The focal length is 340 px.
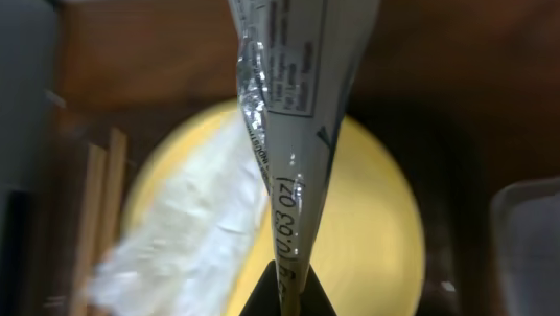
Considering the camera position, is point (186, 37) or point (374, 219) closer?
point (374, 219)

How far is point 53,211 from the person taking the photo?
25.2 centimetres

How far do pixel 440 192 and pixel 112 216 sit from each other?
8.99 inches

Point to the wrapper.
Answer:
(289, 93)

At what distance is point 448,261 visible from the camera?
0.208m

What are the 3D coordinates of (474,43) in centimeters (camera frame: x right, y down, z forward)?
(13.8, -8.1, 23.8)

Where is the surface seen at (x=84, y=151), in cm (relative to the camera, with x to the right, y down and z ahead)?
(-15.0, -0.5, 26.1)

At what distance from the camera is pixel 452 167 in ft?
0.725

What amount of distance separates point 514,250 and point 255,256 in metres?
0.159

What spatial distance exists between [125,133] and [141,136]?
1.4cm

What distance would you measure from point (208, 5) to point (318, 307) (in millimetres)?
268

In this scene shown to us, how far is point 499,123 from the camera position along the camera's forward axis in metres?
0.223

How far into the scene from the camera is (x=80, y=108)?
275 mm

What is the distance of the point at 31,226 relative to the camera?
0.249 meters

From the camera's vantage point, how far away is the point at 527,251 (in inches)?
7.90

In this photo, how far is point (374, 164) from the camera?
20.9 centimetres

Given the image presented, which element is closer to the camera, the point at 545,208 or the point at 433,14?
the point at 545,208

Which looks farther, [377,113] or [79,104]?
[79,104]
